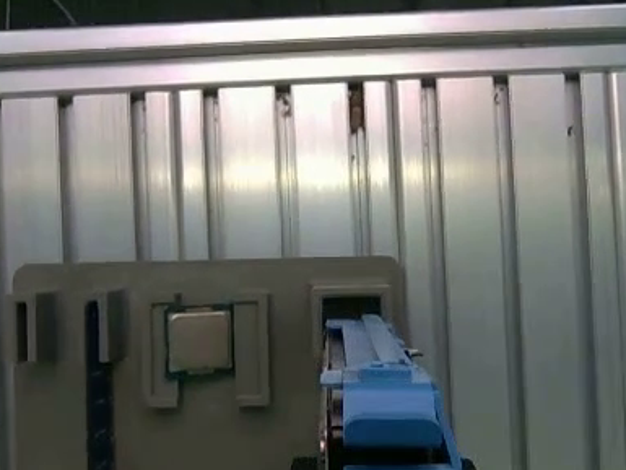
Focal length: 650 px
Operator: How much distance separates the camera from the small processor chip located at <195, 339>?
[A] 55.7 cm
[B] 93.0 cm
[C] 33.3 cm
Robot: C
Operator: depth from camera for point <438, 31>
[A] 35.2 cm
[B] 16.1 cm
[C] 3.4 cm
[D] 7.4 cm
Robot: A
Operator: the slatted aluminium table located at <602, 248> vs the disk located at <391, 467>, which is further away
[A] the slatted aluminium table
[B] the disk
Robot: A
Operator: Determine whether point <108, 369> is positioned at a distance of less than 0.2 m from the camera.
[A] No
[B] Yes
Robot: A
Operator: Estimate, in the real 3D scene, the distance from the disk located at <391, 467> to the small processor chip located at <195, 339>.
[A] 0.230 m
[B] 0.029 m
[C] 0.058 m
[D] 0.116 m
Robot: A
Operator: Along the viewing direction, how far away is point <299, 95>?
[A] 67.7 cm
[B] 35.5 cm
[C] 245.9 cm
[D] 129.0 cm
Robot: B
